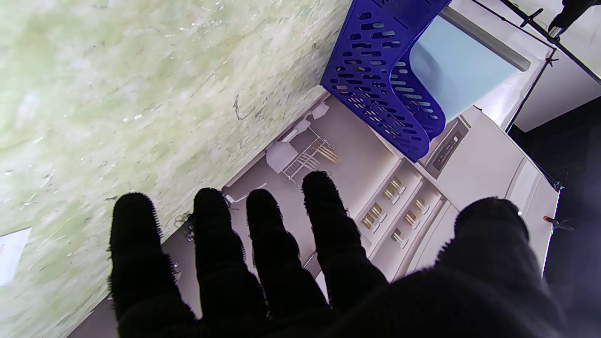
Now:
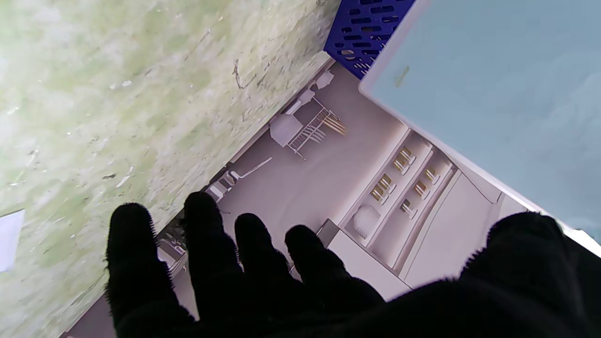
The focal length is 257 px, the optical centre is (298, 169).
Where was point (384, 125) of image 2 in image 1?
[375, 156]
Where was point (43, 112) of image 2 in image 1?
[63, 141]
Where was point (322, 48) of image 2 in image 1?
[318, 82]
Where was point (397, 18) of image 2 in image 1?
[385, 61]
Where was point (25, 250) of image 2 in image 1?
[24, 266]
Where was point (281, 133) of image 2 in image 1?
[276, 160]
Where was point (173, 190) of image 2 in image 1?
[169, 212]
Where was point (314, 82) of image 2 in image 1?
[310, 113]
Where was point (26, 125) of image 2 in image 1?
[46, 152]
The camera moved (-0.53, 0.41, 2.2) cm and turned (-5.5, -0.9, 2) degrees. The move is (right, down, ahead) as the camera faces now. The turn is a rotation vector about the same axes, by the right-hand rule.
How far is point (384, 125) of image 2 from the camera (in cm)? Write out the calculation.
Same point in image 1: (375, 156)
Lens distortion: small
Corrected for the turn = (375, 156) rotated by (5.5, 0.9, -2) degrees = (379, 128)
Shift in x = 379 − 384 = -5 px, too small to triangulate
Depth by eye ≈ 94.9 cm
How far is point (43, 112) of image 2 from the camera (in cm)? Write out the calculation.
Same point in image 1: (63, 141)
Lens distortion: small
Corrected for the turn = (63, 141) rotated by (5.5, 0.9, -2) degrees = (66, 124)
Shift in x = 66 − 43 = 23 px
Pixels from centre = 66 − 298 = -232 px
Depth = (focal length × move right − pixels from centre × move ahead) ÷ shift = (257 × (-0.53) − (-232) × 2.2) ÷ 23 = (-136.21 − (-510.4)) ÷ 23 = 374.19 ÷ 23 = 16.3 cm
